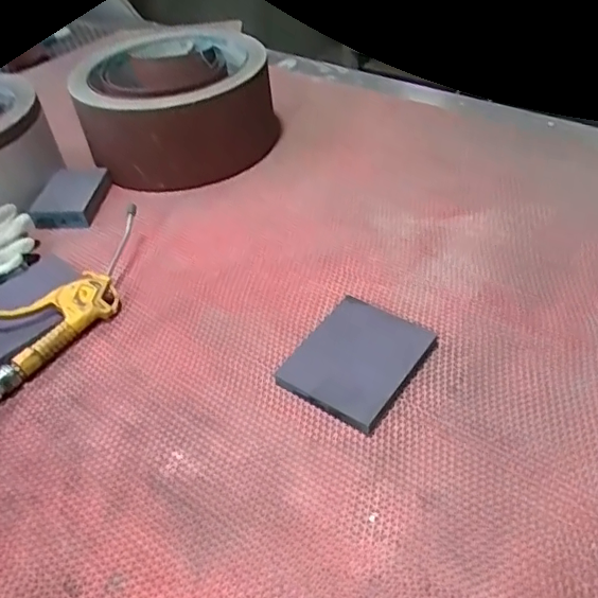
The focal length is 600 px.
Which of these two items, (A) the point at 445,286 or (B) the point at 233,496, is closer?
(B) the point at 233,496

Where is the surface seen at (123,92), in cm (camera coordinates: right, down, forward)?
(-22.7, -26.7, 78.3)

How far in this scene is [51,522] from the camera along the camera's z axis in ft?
1.556

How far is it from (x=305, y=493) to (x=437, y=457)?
0.357 ft

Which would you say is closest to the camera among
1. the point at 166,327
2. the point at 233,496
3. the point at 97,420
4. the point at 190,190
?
the point at 233,496

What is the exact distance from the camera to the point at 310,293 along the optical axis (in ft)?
2.027

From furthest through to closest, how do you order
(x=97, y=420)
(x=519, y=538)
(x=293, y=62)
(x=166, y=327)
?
(x=293, y=62)
(x=166, y=327)
(x=97, y=420)
(x=519, y=538)

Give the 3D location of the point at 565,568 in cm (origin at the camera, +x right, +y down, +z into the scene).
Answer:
(18.1, 18.3, 41.1)

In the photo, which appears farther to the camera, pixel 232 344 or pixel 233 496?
pixel 232 344

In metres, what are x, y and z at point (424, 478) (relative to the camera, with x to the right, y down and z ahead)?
(0.098, 0.140, 0.470)

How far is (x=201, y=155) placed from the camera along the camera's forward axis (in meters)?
0.776

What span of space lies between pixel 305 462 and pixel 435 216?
34.9 centimetres

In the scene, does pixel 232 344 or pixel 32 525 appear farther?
pixel 232 344

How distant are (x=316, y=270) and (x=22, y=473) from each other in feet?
1.090

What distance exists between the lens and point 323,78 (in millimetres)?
1017

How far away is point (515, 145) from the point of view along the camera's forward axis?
79.4 cm

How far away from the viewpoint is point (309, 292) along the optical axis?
618mm

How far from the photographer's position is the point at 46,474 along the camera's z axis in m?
0.512

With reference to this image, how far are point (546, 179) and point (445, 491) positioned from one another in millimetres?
429

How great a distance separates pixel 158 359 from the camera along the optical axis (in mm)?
588

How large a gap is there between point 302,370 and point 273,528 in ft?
0.443

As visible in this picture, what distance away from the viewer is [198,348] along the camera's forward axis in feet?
1.939

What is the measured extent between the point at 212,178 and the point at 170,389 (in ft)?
1.158
